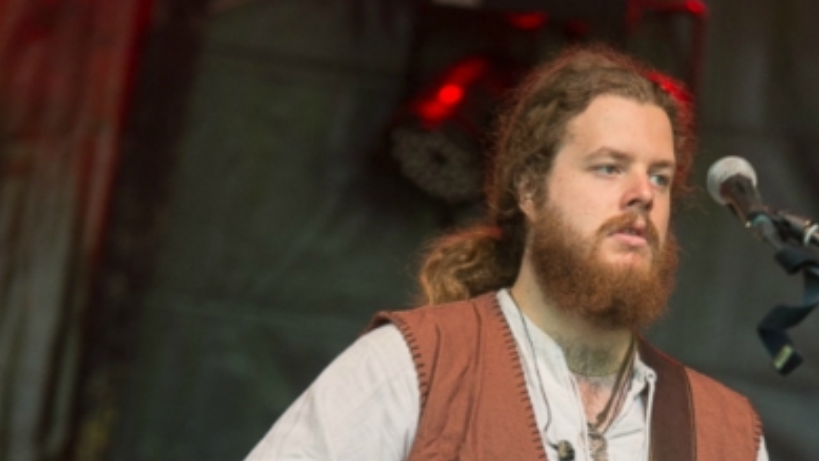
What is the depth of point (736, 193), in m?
5.78
